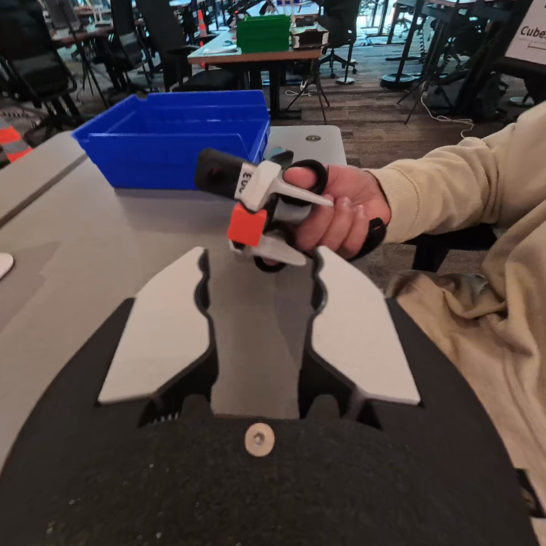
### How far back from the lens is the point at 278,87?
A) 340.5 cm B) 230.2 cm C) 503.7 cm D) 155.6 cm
B)

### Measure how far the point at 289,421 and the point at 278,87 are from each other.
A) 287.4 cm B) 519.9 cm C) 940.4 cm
A)

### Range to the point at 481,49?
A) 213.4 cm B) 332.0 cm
A)

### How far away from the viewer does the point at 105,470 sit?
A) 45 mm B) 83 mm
A)

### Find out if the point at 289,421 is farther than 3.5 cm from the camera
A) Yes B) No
A)

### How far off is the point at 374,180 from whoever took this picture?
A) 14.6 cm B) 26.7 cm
B)

